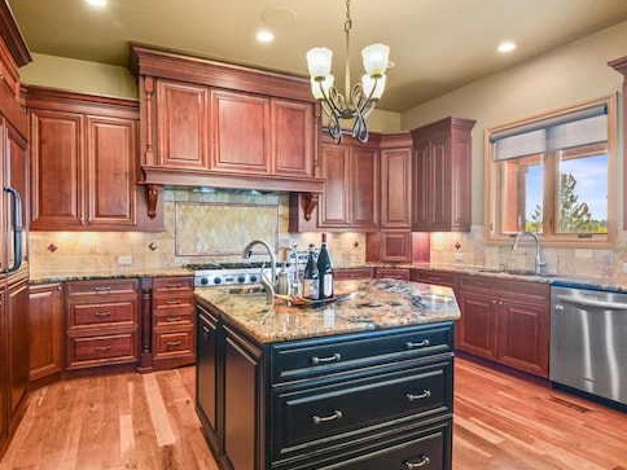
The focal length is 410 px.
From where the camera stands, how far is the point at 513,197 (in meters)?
4.51

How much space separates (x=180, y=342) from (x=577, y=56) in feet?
14.7

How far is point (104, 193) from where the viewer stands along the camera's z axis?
3828mm

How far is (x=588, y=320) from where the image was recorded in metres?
3.14

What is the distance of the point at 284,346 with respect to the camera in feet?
5.05

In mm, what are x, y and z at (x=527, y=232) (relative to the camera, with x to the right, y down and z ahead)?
(2107, -20, 4112)

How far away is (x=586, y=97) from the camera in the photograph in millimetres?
3739

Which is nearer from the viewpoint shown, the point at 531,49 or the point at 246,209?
the point at 531,49

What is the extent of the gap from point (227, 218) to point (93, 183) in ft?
4.65

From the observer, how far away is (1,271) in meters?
2.20

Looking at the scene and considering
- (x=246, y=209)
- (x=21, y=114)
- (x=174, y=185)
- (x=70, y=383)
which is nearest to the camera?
(x=21, y=114)

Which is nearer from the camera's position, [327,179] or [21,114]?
[21,114]

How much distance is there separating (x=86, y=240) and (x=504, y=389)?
4.10 m

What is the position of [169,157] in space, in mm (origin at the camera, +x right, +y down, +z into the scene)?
(-1377, -735, 3841)

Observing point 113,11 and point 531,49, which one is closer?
point 113,11

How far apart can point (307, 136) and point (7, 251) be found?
120 inches

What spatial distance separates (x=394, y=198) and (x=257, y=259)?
6.35 feet

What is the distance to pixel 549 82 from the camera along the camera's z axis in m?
4.04

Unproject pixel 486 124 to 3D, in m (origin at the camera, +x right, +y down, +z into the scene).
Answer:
(1.91, -1.22, 4.66)

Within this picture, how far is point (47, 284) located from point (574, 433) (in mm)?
4062

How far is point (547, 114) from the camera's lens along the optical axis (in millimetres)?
4011

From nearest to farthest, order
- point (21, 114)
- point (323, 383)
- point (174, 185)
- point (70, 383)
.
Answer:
point (323, 383) < point (21, 114) < point (70, 383) < point (174, 185)

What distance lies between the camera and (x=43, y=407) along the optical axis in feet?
9.49
